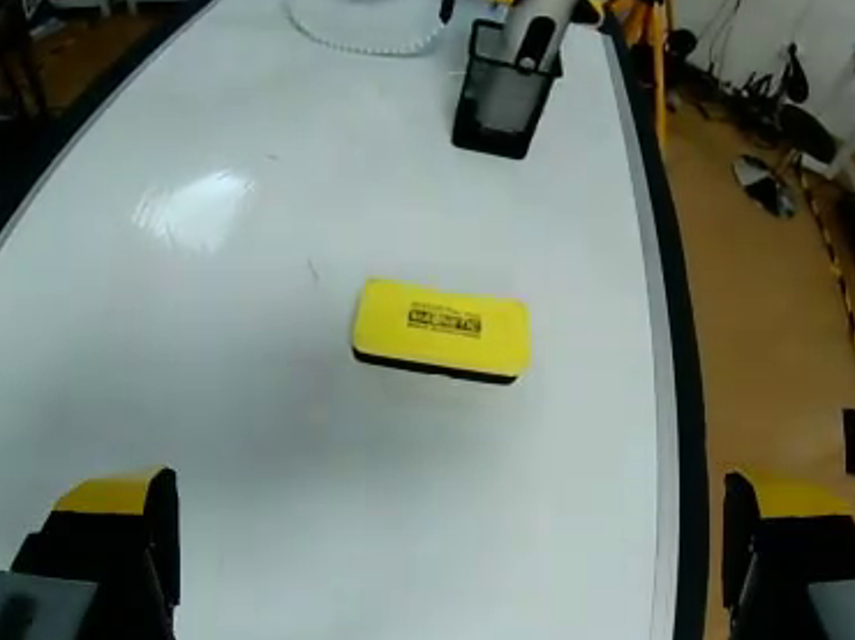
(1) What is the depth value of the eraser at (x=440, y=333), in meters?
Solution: Somewhere near 0.30 m.
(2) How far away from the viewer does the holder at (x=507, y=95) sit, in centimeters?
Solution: Roughly 39 cm from the viewpoint.
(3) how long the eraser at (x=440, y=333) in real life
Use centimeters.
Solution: About 11 cm, I think.
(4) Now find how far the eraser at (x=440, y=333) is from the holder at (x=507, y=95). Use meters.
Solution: Close to 0.21 m.
